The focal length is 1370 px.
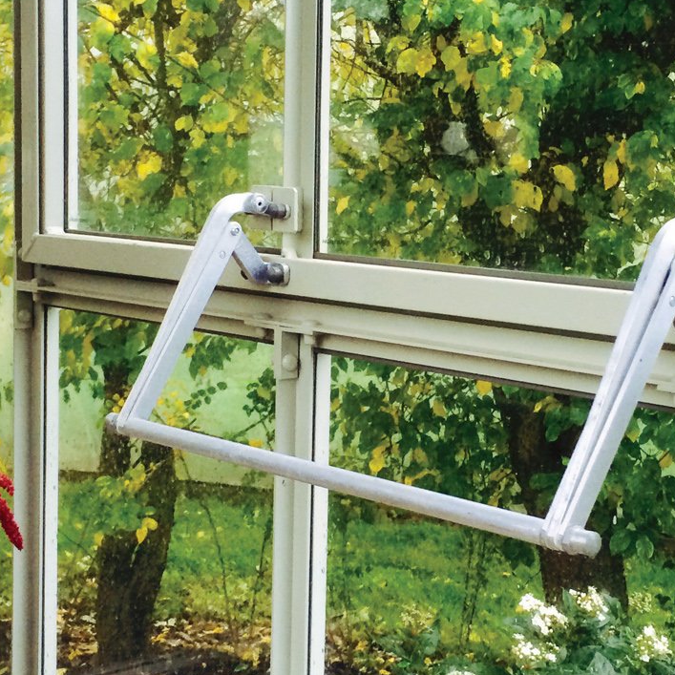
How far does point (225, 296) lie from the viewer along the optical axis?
1.99 m

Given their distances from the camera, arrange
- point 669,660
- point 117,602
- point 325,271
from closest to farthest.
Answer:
point 669,660 < point 325,271 < point 117,602

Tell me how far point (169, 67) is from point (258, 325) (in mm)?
459

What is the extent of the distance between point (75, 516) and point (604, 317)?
120cm

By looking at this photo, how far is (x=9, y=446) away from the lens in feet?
8.28

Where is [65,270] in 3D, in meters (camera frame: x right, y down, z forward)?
(-0.45, -0.11, 2.31)

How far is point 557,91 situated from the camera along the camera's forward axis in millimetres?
1563

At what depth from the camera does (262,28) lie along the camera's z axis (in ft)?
6.38

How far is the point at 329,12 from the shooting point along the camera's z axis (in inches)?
72.3

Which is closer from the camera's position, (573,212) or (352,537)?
(573,212)

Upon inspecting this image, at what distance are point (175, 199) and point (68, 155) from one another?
0.30 m

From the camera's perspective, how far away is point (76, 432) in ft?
7.73

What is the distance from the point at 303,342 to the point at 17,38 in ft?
2.71

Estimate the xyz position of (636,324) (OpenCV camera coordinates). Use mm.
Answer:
(285, -13, 1287)

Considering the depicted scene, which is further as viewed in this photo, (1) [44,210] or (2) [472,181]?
(1) [44,210]

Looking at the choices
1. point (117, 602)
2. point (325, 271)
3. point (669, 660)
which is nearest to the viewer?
point (669, 660)

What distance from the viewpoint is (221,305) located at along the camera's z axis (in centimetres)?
199

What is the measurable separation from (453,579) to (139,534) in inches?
27.2

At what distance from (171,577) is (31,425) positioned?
0.41m

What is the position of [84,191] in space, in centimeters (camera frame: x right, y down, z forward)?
(-42, -24, 231)

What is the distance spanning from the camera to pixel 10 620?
2523 millimetres

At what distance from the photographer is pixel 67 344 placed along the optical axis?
2.35 metres

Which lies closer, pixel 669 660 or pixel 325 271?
pixel 669 660
